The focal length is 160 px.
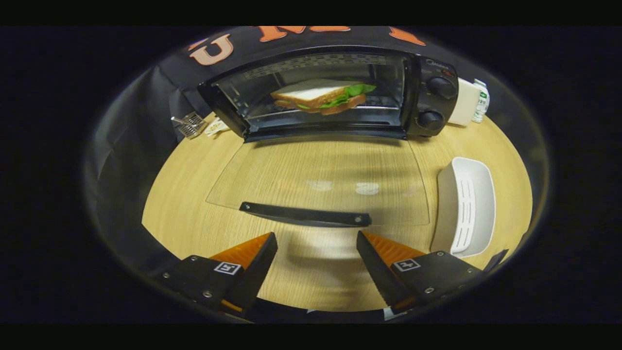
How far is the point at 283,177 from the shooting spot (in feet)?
0.772

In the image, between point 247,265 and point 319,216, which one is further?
point 319,216

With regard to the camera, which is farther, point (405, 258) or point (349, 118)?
point (349, 118)

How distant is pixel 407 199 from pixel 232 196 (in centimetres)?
26.3

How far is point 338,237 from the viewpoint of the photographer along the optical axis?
170mm

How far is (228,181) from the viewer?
26.6 centimetres

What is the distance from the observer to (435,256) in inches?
2.79

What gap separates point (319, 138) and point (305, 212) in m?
0.149

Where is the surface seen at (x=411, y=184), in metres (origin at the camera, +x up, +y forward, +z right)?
(-0.005, 0.181, 0.126)

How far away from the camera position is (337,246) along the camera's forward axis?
0.165 m

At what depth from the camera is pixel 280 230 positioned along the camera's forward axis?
0.191 m

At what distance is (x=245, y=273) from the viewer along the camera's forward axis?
7.6 centimetres

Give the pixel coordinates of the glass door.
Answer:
[320, 179]

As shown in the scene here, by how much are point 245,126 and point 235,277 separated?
0.311m

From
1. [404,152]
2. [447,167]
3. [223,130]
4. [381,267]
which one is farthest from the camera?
[223,130]

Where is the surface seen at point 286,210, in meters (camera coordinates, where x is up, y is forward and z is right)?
(-0.043, 0.200, -0.037)

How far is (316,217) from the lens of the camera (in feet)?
0.610

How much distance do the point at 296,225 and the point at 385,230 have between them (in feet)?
0.351
